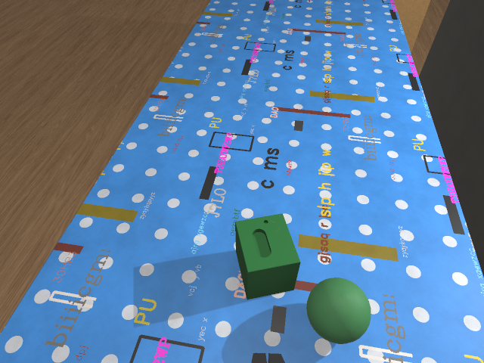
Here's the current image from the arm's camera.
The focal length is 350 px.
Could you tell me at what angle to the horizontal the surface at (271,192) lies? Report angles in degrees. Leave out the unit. 0
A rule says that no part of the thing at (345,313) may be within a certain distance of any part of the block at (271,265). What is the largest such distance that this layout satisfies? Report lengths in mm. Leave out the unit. 22
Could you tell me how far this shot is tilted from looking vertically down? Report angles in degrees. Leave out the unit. 43
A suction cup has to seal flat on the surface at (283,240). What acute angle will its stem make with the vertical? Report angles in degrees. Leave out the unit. 0
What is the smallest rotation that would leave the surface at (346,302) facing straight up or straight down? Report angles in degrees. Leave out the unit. 11
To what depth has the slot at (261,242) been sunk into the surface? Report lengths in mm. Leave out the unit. 6
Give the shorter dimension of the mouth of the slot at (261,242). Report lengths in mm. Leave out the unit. 16
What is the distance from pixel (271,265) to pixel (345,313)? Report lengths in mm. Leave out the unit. 84
